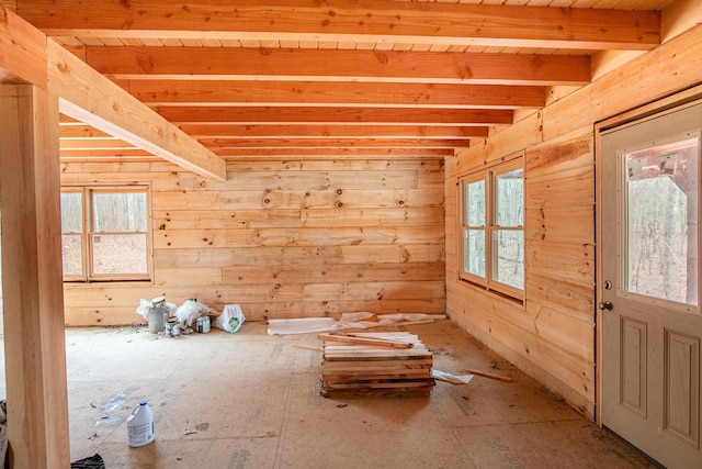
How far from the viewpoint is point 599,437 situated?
2.43m

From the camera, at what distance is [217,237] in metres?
5.33

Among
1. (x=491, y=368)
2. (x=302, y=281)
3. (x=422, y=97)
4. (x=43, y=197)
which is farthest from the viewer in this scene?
(x=302, y=281)

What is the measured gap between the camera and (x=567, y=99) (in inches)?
111

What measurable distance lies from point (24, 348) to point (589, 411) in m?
3.38

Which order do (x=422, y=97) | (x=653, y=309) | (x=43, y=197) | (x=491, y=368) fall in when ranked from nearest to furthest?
(x=43, y=197) → (x=653, y=309) → (x=422, y=97) → (x=491, y=368)

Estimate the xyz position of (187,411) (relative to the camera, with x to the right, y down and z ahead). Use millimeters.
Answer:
(-1253, 1350, 2854)

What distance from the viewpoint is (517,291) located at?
3619 mm

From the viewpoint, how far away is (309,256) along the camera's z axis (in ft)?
17.8

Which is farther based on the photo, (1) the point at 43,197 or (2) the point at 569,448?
(2) the point at 569,448

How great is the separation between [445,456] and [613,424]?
1.16m

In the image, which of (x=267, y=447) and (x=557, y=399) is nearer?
(x=267, y=447)

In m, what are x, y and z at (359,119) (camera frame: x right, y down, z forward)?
(0.07, -1.04, 3.36)

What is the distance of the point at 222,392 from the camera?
3.16 m

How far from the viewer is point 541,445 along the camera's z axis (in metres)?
2.36

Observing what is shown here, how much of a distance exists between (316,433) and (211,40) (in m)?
2.58

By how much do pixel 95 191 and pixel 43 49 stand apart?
4.16 meters

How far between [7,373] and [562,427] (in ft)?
10.5

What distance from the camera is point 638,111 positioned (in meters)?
2.17

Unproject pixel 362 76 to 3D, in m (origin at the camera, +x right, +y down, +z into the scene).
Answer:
(0.07, -1.01, 2.38)

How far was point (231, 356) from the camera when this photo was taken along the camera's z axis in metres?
4.04

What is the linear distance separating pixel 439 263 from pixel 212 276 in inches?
130
